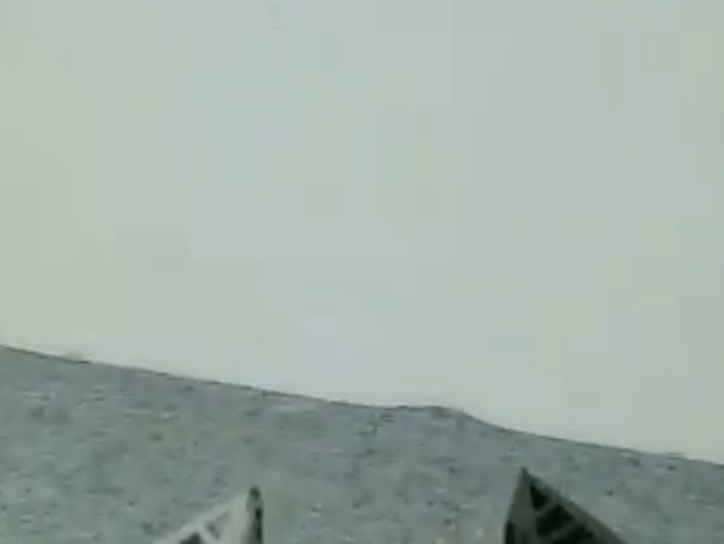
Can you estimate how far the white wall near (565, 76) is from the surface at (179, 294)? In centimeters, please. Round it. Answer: Around 21 centimeters.
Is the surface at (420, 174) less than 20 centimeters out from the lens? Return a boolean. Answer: False
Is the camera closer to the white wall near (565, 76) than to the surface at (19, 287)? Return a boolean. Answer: True
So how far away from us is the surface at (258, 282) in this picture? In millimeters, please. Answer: Around 504 millimeters.
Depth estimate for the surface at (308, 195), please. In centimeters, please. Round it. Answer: Around 48 centimeters.
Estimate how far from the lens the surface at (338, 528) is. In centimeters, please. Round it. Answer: Around 41 centimeters.
